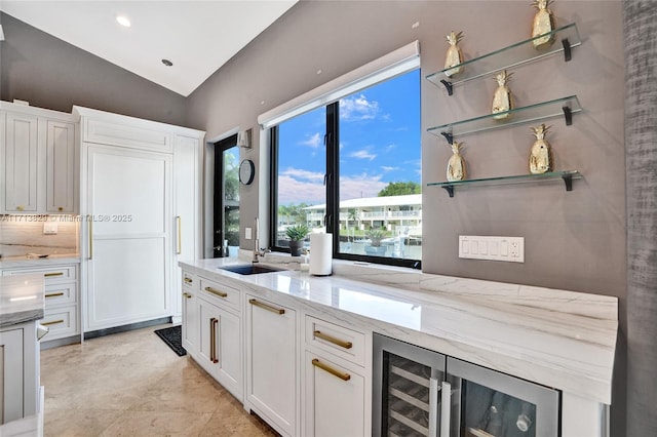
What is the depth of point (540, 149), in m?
1.28
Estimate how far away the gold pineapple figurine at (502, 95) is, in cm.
138.7
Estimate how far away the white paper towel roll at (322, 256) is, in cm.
210.4
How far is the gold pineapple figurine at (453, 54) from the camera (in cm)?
154.8
